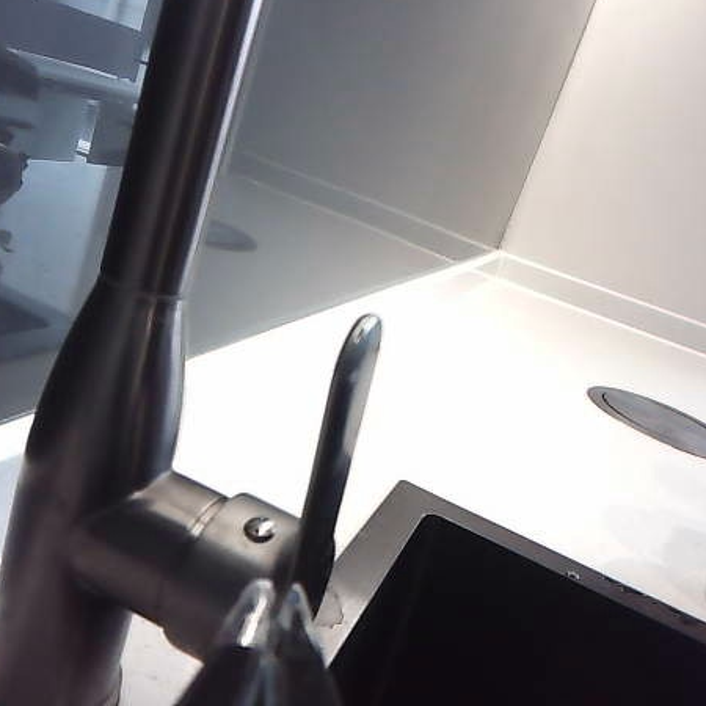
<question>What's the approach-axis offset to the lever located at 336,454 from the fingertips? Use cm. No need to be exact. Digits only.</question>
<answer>6</answer>
